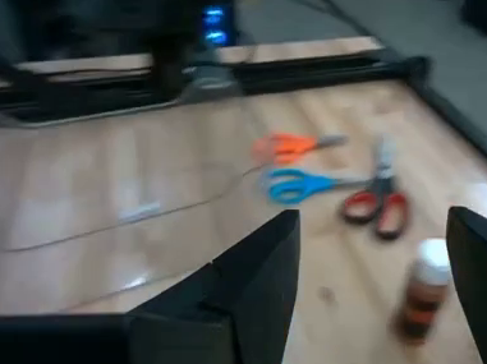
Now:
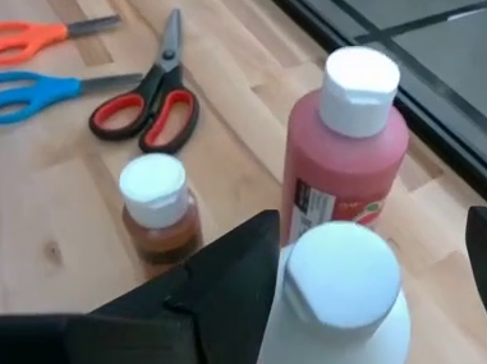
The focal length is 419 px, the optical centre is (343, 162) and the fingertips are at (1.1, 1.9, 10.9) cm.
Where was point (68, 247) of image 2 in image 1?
[338, 294]
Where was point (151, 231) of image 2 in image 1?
[430, 287]
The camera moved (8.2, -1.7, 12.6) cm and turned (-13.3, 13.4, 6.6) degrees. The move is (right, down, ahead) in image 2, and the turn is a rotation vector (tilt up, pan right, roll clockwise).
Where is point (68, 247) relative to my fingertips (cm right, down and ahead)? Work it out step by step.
In image 1: (338, 294)
Lens distortion: small
With the camera's turn undone = (338, 294) rotated by (13.3, -13.4, -6.6) degrees = (250, 200)
Disparity in x = 250 − 68 = 182 px
Pixels from centre = 250 − 343 = -93 px
Depth = (focal length × move right − pixels from centre × move ahead) ÷ disparity = (419 × 8.2 − (-93) × 12.6) ÷ 182 = (3435.8 − (-1171.8)) ÷ 182 = 4607.6 ÷ 182 = 25.3 cm
Right of the camera ≈ -16.8 cm
Down from the camera ≈ 5.2 cm
From the fingertips = (right, down, depth) − fingertips = (-16.8, 5.2, 25.3) − (1.1, 1.9, 10.9) = (-17.9, 3.3, 14.4) cm
Between the fingers? no
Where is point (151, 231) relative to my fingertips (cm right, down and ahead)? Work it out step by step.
In image 1: (430, 287)
Lens distortion: small
With the camera's turn undone = (430, 287) rotated by (13.3, -13.4, -6.6) degrees = (337, 180)
Disparity in x = 337 − 151 = 186 px
Pixels from centre = 337 − 343 = -6 px
Depth = (focal length × move right − pixels from centre × move ahead) ÷ disparity = (419 × 8.2 − (-6) × 12.6) ÷ 186 = (3435.8 − (-75.6)) ÷ 186 = 3511.4 ÷ 186 = 18.9 cm
Right of the camera = (x − centre x) × depth ÷ focal length = (151 − 343) × 18.9 ÷ 419 = -8.7 cm
Down from the camera = (y − centre y) × depth ÷ focal length = (231 − 162) × 18.9 ÷ 419 = 3.1 cm
From the fingertips = (right, down, depth) − fingertips = (-8.7, 3.1, 18.9) − (1.1, 1.9, 10.9) = (-9.8, 1.2, 8.0) cm
Between the fingers? no
